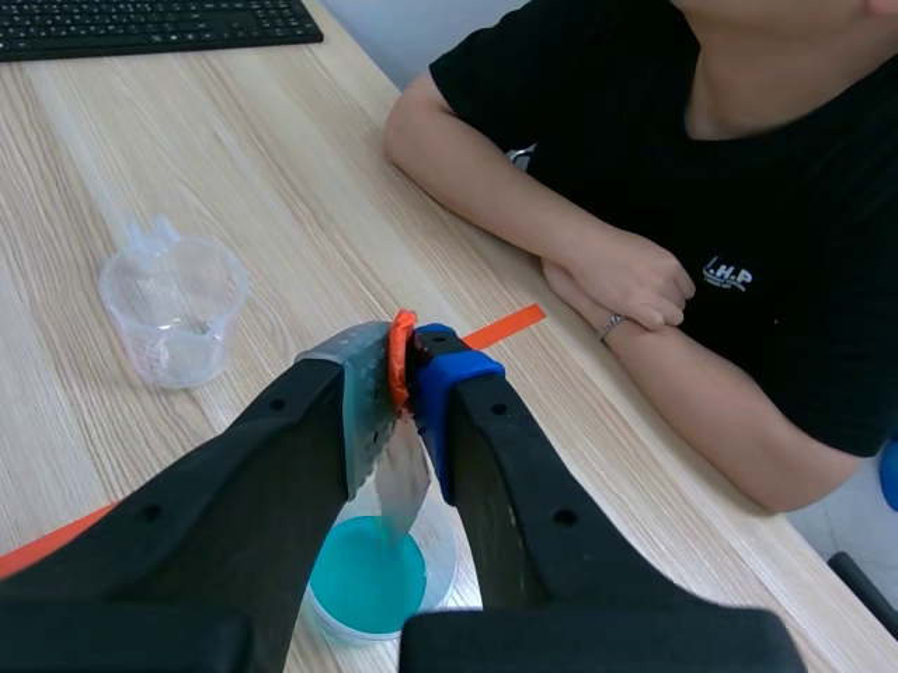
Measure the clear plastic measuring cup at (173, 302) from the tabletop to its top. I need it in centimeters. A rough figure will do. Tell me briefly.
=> It's 9cm tall.
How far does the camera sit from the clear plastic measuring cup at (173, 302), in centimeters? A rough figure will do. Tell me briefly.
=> The camera is 46cm from the clear plastic measuring cup at (173, 302).
